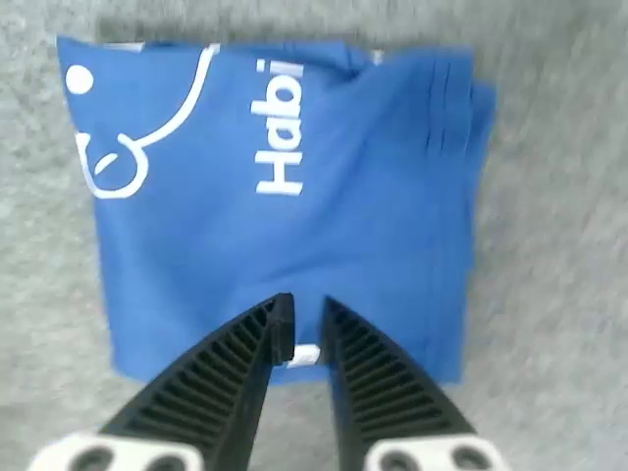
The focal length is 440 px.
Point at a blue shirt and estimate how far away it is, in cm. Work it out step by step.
Pixel: (286, 196)
Endpoints: (94, 209), (472, 216)
Apparent size = sqrt((472 - 94)^2 + (216 - 209)^2) = 378 px
Actual size: about 17.1 cm
Depth = focal length * actual size / apparent size = 440 * 17.1 / 378 = 19.9 cm
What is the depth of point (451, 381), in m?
0.232
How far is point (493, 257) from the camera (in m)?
0.224
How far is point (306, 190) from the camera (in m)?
0.195
